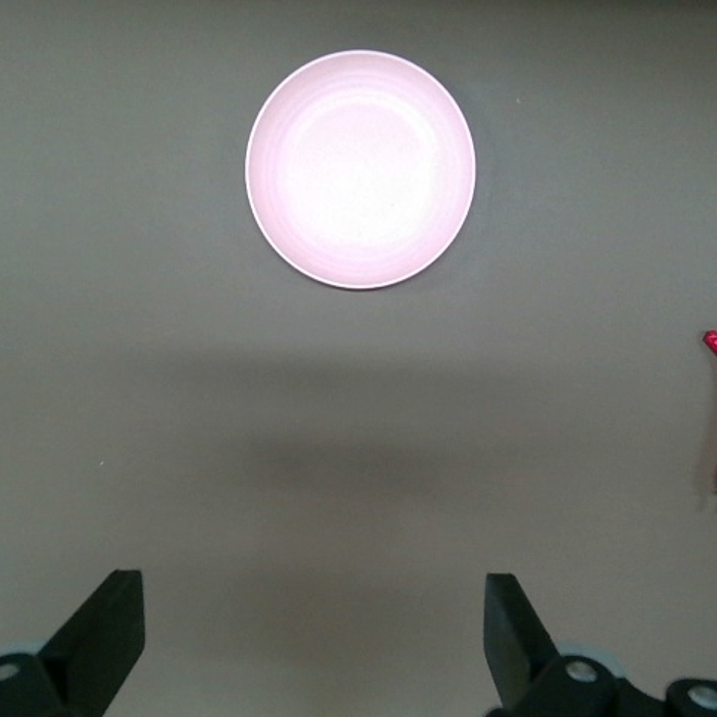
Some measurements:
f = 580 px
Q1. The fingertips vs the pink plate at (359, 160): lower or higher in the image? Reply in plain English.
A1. In the image, the fingertips appear lower than the pink plate at (359, 160).

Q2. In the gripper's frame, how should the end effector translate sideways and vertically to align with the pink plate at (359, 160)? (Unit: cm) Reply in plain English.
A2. Move the gripper 1.5 cm right and 21.1 cm up.

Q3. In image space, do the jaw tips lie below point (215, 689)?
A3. No.

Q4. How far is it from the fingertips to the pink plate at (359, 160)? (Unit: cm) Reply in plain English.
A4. About 42.3 cm straight-line.

